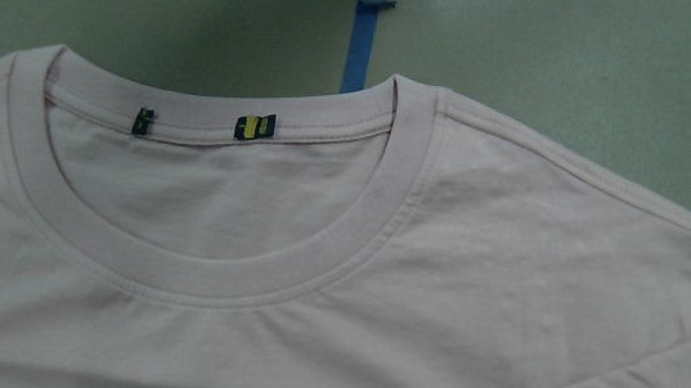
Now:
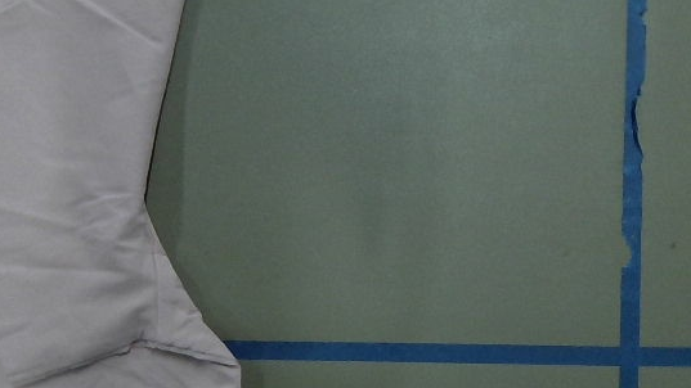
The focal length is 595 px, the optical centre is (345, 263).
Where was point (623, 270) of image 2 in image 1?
out of view
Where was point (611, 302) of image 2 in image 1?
out of view
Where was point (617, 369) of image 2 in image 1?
out of view
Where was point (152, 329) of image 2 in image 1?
out of view
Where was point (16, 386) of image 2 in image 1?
out of view
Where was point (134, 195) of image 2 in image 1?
out of view
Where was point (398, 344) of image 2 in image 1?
out of view
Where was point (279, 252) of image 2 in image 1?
out of view
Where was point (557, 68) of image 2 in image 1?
out of view
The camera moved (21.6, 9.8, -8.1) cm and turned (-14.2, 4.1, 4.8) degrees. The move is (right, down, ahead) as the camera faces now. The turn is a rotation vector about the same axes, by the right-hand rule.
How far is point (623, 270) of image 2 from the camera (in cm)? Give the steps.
Same point in image 1: out of view, so can't triangulate
Estimated depth ≈ 30.3 cm
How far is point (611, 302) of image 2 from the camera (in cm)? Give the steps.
Same point in image 1: out of view, so can't triangulate
Estimated depth ≈ 30.3 cm
